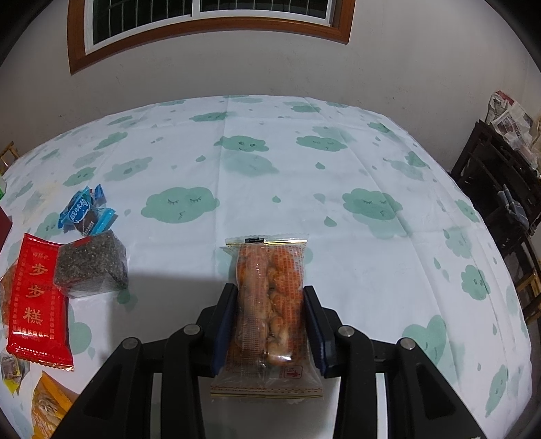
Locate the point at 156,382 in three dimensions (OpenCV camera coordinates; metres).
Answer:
(-0.066, 0.093, 0.081)

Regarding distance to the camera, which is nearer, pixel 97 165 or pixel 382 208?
pixel 382 208

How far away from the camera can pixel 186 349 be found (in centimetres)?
5.9

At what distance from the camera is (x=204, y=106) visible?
353mm

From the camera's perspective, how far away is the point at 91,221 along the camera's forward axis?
13.2 cm

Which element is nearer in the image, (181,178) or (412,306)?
(412,306)

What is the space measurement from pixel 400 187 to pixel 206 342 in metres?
0.256

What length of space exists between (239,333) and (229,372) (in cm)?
2.0

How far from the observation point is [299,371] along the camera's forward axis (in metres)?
0.079

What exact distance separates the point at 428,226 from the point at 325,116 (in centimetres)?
26.9

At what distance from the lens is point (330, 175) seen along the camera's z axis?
0.219 metres

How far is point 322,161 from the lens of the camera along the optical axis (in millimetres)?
236

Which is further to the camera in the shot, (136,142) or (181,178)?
(136,142)

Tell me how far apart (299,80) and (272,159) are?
0.972 meters

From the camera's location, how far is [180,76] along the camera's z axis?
0.812 m

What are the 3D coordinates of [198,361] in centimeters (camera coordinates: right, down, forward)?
(-2.6, 5.0, 5.9)

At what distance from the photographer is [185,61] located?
764mm
